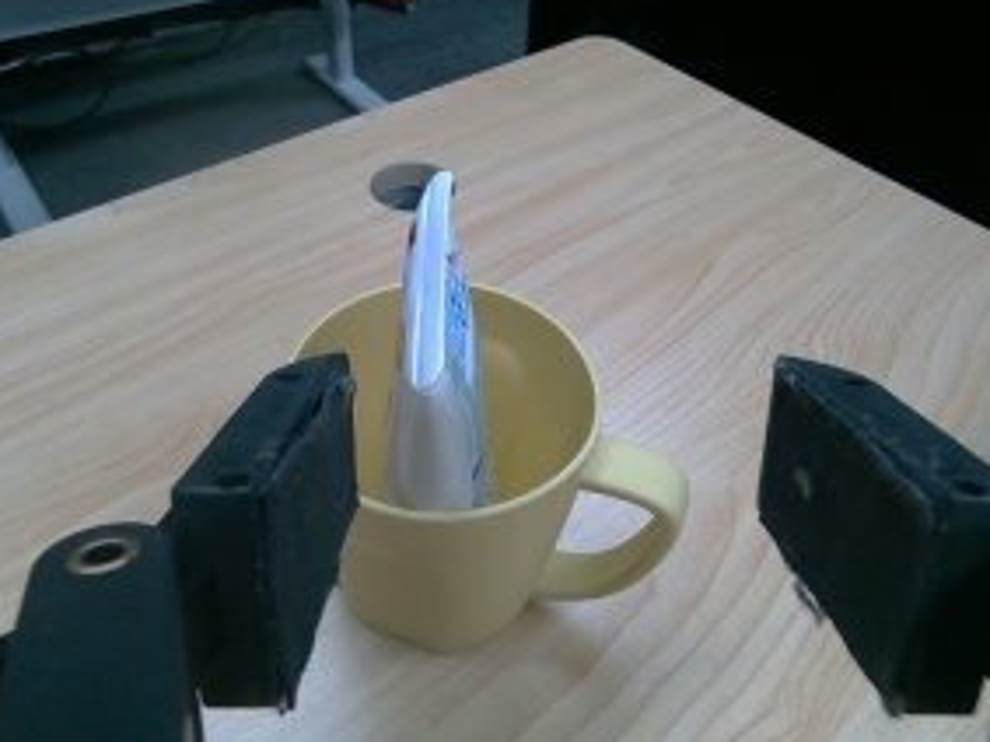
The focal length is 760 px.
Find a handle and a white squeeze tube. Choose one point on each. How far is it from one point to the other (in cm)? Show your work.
Handle: at (669, 505), depth ≈ 20.1 cm
White squeeze tube: at (435, 376), depth ≈ 13.4 cm
Gap across the image ≈ 6.7 cm
Depth gap = 20.1 − 13.4 = 6.7 cm
Straight-line distance = √(gap across the image² + depth gap²) = √(6.7² + 6.7²) = 9.5 cm
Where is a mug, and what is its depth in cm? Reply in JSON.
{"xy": [453, 582], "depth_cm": 21.1}
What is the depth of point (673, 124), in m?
0.507
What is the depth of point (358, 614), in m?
0.261
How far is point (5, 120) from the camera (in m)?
1.622
